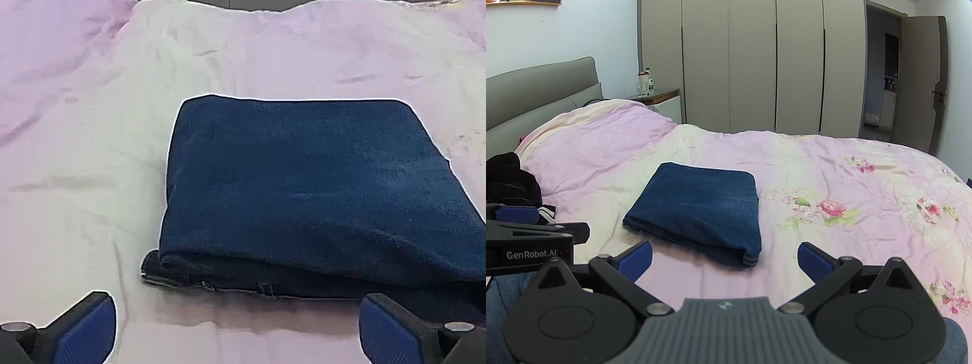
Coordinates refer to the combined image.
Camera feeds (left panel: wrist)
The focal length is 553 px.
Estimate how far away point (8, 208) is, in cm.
49.2
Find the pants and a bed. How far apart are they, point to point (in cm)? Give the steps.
Pants: pixel (326, 207), depth ≈ 42.3 cm
Bed: pixel (14, 122), depth ≈ 60.7 cm
Difference across the image ≈ 33.8 cm
Depth difference = 60.7 - 42.3 = 18.4 cm
Distance = √(difference across the image² + depth difference²) = √(33.8² + 18.4²) = 38.5 cm
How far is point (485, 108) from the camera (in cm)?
61.6
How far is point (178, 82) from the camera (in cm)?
72.5
